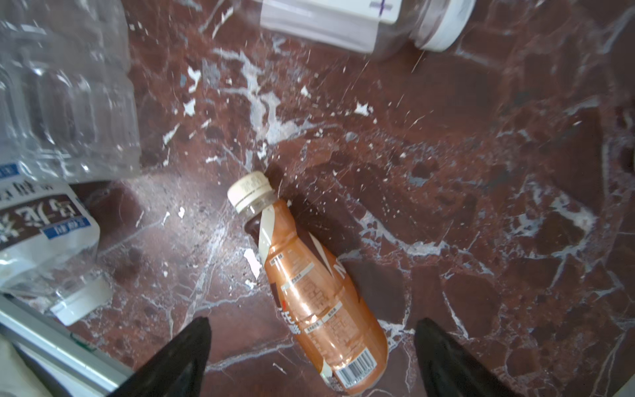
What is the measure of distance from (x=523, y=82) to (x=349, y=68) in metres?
0.153

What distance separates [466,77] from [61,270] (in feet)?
1.108

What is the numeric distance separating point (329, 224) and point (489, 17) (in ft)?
0.685

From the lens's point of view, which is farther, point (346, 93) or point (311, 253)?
point (346, 93)

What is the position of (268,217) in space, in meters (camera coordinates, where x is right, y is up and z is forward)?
(-0.030, -0.012, 0.161)

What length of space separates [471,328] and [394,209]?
5.67 inches

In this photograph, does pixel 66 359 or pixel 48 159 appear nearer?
pixel 48 159

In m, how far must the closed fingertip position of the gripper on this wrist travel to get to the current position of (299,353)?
0.155

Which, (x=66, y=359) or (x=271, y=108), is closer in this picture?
(x=271, y=108)

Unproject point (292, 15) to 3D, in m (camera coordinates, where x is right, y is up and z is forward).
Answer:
(-0.011, 0.113, 0.146)

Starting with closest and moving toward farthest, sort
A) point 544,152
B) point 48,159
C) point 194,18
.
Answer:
1. point 48,159
2. point 194,18
3. point 544,152

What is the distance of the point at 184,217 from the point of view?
0.639 feet

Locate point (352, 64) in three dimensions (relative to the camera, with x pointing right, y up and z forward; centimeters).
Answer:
(3.5, 10.5, 18.3)

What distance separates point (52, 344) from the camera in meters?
0.205

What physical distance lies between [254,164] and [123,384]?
0.495 ft

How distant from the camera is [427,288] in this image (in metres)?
0.216

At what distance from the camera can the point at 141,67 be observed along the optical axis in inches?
6.95

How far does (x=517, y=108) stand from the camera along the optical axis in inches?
7.69

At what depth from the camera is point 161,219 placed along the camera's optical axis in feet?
0.636

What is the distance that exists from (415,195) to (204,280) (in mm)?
205

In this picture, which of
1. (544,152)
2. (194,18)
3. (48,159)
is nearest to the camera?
(48,159)

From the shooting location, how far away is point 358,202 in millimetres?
201

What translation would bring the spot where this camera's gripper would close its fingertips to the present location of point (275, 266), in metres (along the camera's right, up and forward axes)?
(-0.023, 0.006, 0.065)

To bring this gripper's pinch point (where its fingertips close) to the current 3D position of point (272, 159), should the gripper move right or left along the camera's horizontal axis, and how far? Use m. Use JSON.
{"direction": "left", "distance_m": 0.031}

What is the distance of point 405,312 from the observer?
8.61 inches

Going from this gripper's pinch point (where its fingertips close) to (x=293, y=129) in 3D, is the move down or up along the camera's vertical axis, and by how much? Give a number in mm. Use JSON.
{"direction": "up", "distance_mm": 106}

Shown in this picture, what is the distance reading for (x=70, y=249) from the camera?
154 mm
